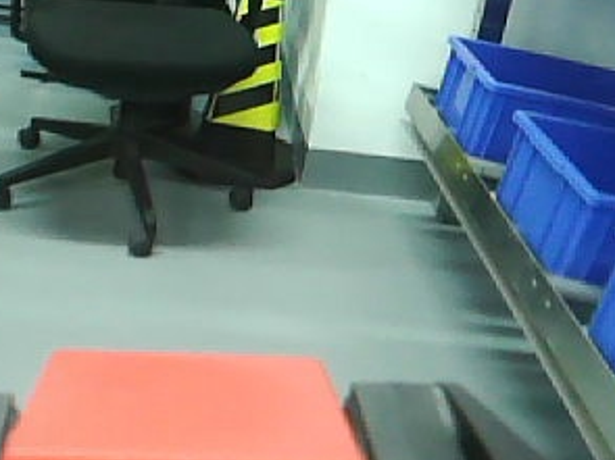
closest to cam between point (130, 298) and point (115, 198)?
Answer: point (130, 298)
Find the distance between point (470, 227) and the camera. Give it in m.
Answer: 1.94 m
Is it point (146, 200) or point (367, 444) that's closer to the camera?
Answer: point (367, 444)
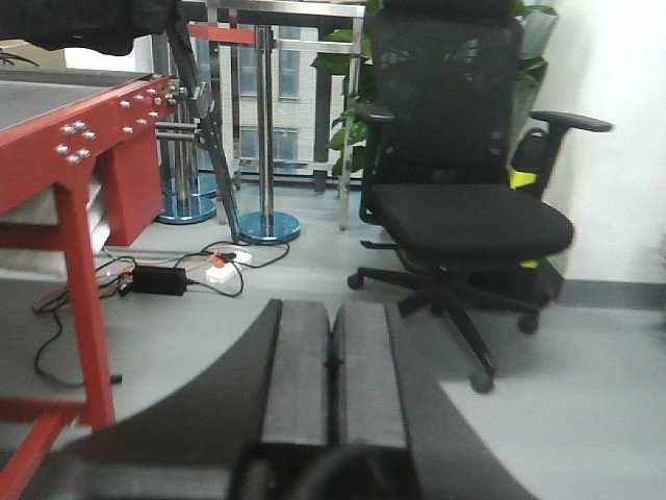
closest to cam between point (636, 84) and point (340, 239)?
Answer: point (636, 84)
Find the distance between point (341, 47) and the camera. Give it in m.
Answer: 2.11 m
Is it point (474, 352) or point (207, 251) that's closer to the camera?
Answer: point (474, 352)
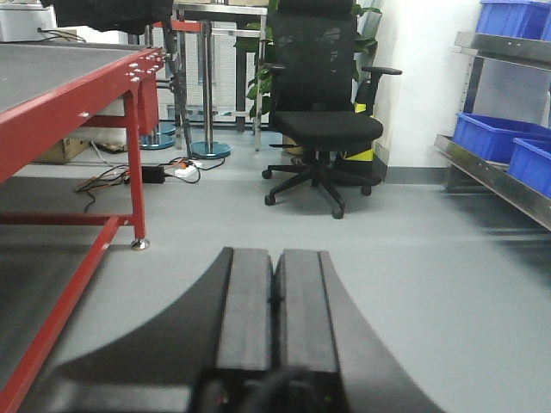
closest to cam between point (392, 303) and point (410, 256)?
Answer: point (392, 303)
Find the distance between point (525, 266) and the camera. Give it in m.
Answer: 1.80 m
Is it point (517, 19) or point (102, 349) that's closer to the camera?
Answer: point (102, 349)
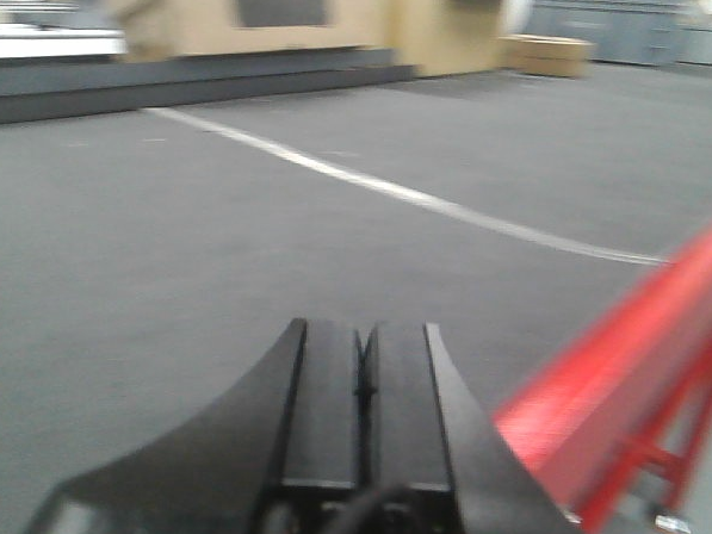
closest to cam between point (515, 98) and point (435, 280)?
Answer: point (435, 280)
Find the distance between point (90, 358) and the camera. Give it in m.
Answer: 0.36 m
Is it point (682, 138) or point (639, 323) that's closer to the camera?
Answer: point (639, 323)
